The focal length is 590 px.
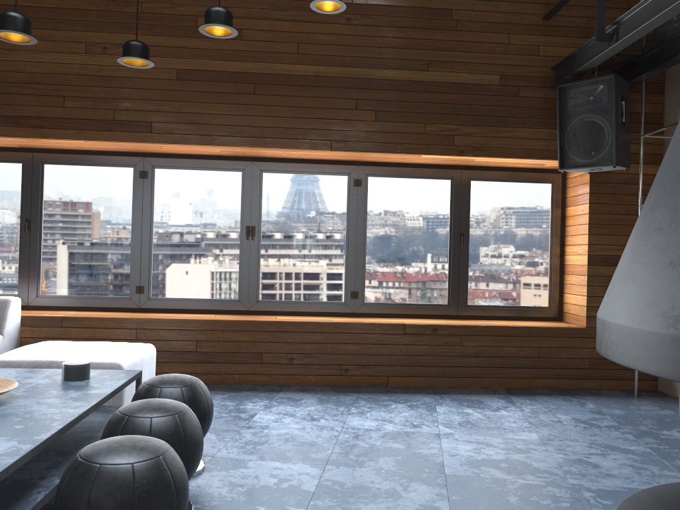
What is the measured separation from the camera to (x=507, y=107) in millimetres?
5019

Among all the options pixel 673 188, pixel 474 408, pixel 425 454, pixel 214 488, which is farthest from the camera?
pixel 474 408

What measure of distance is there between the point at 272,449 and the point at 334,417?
765mm

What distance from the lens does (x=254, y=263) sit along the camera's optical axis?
531 cm

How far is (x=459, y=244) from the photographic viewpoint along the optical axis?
17.9 feet

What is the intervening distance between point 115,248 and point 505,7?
3980mm

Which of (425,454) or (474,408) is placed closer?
(425,454)

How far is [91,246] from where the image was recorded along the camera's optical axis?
5.23 metres

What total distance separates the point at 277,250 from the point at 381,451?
8.23ft

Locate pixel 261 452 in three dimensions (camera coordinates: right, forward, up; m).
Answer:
(-0.42, 3.18, -1.07)

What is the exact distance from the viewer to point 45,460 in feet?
7.53

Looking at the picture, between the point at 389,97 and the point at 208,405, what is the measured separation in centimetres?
312

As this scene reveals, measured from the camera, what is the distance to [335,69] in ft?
16.1

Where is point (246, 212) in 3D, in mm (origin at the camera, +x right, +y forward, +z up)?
(-841, 5308, 375)

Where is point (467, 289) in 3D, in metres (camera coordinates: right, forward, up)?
(1.18, 5.46, -0.33)

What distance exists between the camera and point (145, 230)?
5245 millimetres

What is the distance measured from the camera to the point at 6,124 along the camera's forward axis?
473 centimetres

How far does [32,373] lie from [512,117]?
4.06 m

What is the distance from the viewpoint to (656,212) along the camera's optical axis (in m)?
1.28

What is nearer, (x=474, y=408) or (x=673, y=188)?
(x=673, y=188)

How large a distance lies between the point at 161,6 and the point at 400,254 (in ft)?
9.57

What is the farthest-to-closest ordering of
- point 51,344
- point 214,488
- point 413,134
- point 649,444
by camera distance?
point 413,134, point 51,344, point 649,444, point 214,488

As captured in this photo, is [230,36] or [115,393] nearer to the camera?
[115,393]
